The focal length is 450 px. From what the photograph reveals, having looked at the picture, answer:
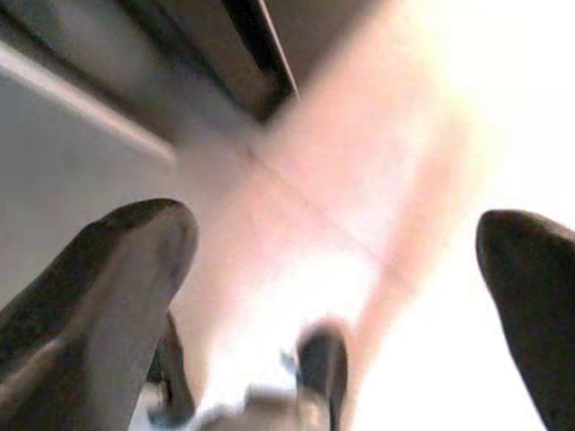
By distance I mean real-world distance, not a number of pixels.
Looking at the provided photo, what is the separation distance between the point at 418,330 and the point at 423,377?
6.0 centimetres

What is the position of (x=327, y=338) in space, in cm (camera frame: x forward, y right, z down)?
(61.3, 5.5, 16.7)

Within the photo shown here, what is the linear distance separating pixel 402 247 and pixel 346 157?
0.505 ft

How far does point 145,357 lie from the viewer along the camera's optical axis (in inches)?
3.21

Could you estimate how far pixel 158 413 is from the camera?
1.992ft

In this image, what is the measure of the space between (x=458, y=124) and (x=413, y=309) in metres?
0.270

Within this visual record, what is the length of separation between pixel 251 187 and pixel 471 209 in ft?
1.043

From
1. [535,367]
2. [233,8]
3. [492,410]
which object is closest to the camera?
[535,367]

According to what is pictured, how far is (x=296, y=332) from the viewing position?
63.1 cm

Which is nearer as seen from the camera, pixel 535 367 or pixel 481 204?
pixel 535 367

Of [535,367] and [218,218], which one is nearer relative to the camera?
[535,367]

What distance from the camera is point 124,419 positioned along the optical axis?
7.6 cm

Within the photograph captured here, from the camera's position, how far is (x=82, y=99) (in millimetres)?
504

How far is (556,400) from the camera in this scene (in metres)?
0.072

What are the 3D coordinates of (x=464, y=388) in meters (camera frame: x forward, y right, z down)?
(0.575, 0.229, 0.223)

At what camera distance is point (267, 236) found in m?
0.668

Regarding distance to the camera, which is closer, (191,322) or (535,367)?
(535,367)

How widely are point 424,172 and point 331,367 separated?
295 mm

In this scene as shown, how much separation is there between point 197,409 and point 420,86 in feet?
1.867

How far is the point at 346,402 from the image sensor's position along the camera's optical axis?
60.4 centimetres

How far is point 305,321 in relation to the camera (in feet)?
2.070

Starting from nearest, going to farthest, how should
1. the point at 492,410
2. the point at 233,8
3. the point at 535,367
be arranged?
the point at 535,367 < the point at 233,8 < the point at 492,410

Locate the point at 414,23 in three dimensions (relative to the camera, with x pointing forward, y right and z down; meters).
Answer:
(0.687, 0.198, -0.299)
